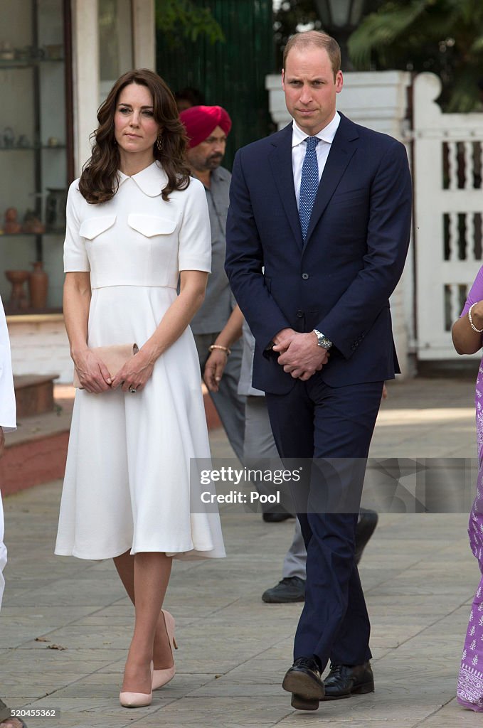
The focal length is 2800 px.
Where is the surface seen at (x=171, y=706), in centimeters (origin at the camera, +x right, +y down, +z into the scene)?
(-22, 107, 876)

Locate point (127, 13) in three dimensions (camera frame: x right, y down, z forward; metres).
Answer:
(-0.99, -3.06, 24.45)

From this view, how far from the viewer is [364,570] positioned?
12.6 m

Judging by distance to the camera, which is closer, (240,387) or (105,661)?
(105,661)

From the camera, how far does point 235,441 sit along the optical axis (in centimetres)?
1528

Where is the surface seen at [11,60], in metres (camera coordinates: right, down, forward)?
(-1.90, -2.51, 23.22)

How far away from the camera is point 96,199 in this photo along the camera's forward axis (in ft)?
29.7

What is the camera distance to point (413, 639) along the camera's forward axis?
10.2m

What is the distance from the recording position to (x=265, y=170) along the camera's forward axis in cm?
884

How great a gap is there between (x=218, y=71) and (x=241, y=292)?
18986mm

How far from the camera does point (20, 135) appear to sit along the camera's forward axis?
23.4m

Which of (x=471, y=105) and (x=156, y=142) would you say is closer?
(x=156, y=142)

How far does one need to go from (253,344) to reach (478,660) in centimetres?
516

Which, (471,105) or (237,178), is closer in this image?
(237,178)

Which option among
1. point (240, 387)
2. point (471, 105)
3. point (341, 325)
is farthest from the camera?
point (471, 105)

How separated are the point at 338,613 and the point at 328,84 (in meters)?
1.64

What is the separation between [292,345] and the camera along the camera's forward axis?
28.1ft

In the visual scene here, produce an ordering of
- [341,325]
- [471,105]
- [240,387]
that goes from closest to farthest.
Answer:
[341,325], [240,387], [471,105]

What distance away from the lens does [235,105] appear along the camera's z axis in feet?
91.0

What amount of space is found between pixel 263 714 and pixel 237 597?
315 cm

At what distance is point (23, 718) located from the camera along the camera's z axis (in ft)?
28.0

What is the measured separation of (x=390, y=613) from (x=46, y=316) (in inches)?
472

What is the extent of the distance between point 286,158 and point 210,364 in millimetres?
3770
